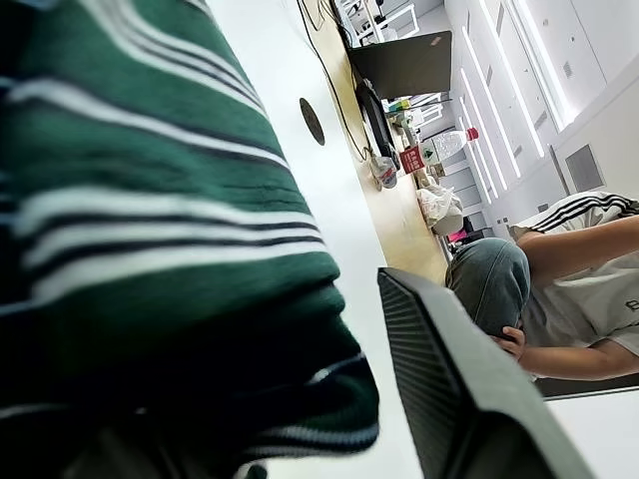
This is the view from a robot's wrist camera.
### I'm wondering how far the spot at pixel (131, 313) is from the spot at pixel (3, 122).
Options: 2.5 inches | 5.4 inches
2.5 inches

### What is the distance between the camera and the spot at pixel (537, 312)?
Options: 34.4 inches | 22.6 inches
34.4 inches

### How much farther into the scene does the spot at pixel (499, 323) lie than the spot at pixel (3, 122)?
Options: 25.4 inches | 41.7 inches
25.4 inches

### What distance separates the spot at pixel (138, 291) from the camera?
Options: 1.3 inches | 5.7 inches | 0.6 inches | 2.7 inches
2.7 inches

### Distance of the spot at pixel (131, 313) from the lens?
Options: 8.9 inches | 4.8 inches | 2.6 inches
2.6 inches

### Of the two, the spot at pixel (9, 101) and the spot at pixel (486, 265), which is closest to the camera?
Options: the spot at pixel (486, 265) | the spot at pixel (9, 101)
the spot at pixel (9, 101)

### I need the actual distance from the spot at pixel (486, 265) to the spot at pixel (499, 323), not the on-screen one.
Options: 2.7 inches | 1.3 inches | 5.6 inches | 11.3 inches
5.6 inches

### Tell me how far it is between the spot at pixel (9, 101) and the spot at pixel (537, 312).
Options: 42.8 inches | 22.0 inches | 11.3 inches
42.8 inches

